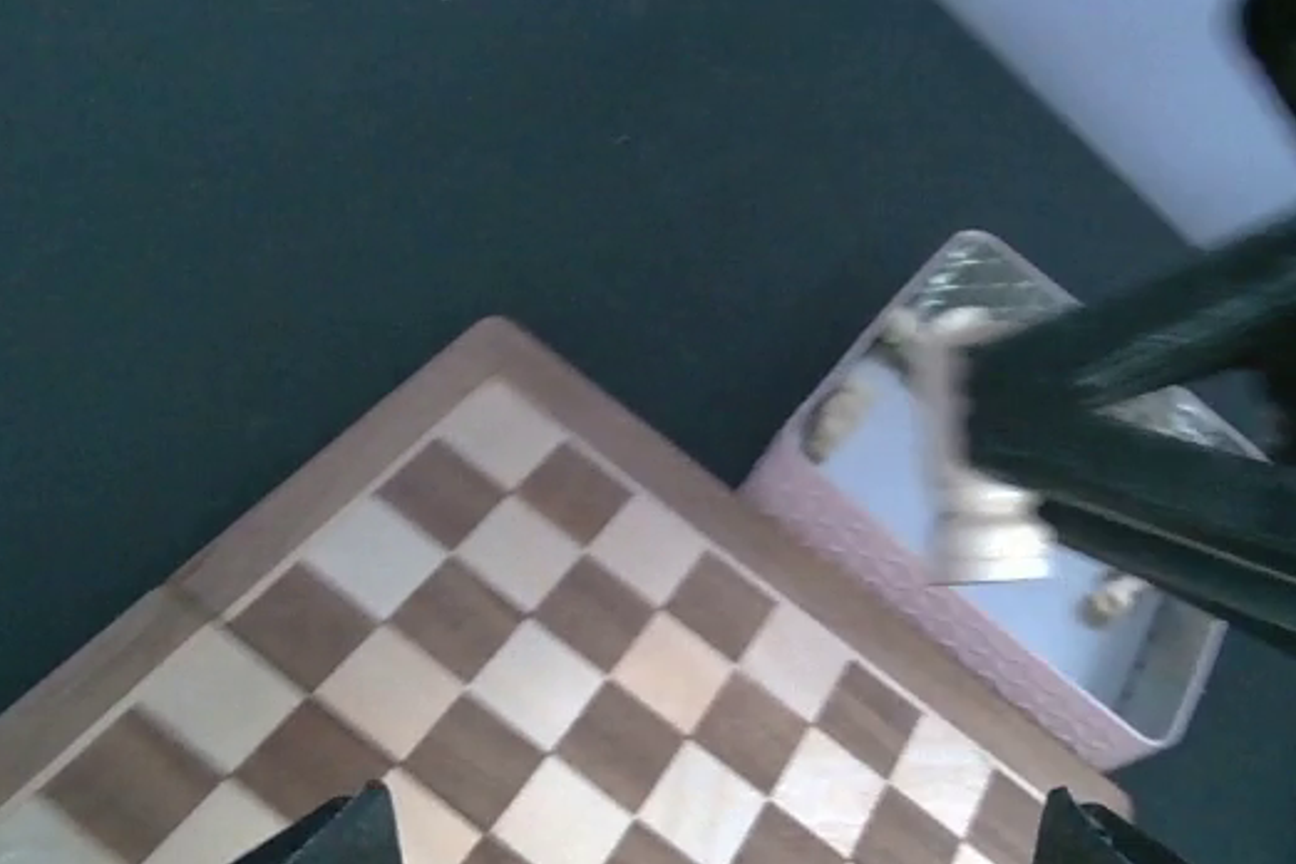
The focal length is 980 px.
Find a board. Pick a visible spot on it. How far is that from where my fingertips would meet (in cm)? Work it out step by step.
Where the fingertips would meet: pixel (720, 854), depth ≈ 9.6 cm
Board: pixel (718, 820), depth ≈ 28.7 cm
Forward = object depth - fingertip depth = 28.7 - 9.6 = 19.1 cm
Right of the fingertips ≈ 0.1 cm
Down from the fingertips ≈ 5.6 cm
Distance = √(forward² + right² + down²) = √(19.1² + 0.1² + 5.6²) = 19.9 cm
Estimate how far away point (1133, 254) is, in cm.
54.9
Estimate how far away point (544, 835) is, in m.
0.268
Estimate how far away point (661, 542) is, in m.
0.325
